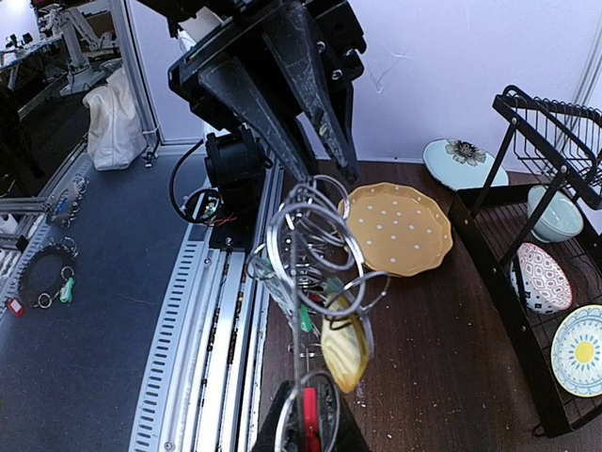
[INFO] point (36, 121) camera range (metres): 2.484
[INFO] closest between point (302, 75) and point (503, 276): point (302, 75)
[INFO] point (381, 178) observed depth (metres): 0.610
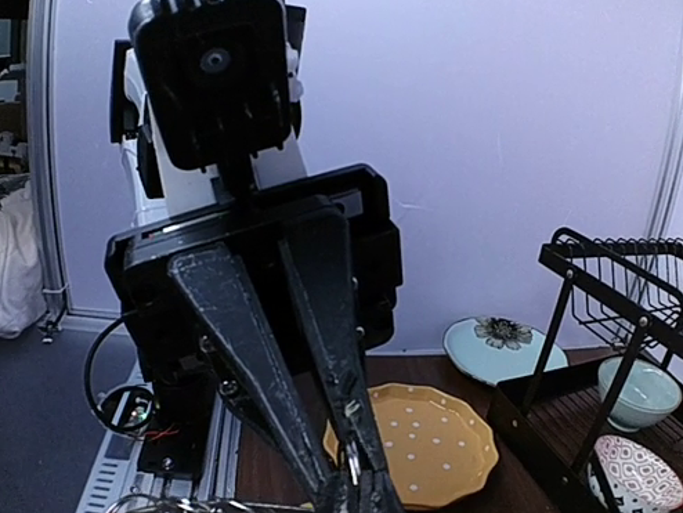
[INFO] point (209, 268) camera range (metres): 0.129
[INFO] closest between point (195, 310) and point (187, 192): point (195, 310)
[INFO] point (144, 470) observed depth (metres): 0.422
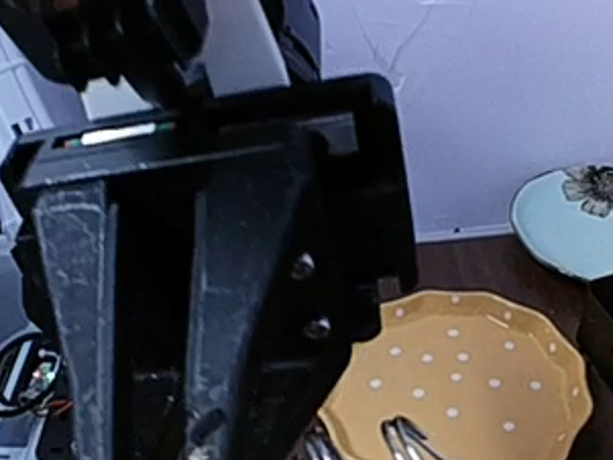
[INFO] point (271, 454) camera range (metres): 0.142
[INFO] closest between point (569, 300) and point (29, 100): point (29, 100)
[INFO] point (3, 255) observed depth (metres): 0.662
